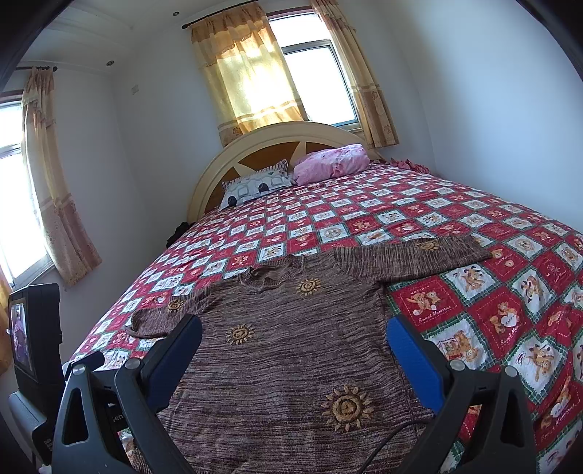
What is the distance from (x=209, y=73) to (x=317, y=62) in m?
1.017

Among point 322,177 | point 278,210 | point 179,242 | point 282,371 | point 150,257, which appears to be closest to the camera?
point 282,371

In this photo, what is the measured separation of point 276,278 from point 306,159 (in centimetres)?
140.1

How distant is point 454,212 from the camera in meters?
0.529

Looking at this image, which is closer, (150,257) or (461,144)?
(461,144)

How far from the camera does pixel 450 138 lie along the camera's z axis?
1.496 meters

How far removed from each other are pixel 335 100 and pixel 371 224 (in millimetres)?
1741

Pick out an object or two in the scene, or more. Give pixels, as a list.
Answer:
- thin dark cable (386, 441)

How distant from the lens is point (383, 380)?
0.210 meters

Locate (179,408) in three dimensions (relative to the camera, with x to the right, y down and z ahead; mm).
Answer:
(-170, 236, 240)

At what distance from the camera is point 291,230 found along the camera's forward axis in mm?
788

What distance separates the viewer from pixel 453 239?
1.291ft

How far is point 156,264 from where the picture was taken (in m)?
1.006

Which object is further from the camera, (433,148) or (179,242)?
(433,148)

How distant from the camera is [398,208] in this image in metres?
0.678

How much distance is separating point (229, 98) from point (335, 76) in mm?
1018

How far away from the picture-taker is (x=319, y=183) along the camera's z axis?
1.420 metres

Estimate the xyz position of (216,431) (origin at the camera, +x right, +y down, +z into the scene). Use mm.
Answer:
(-99, 231, 203)
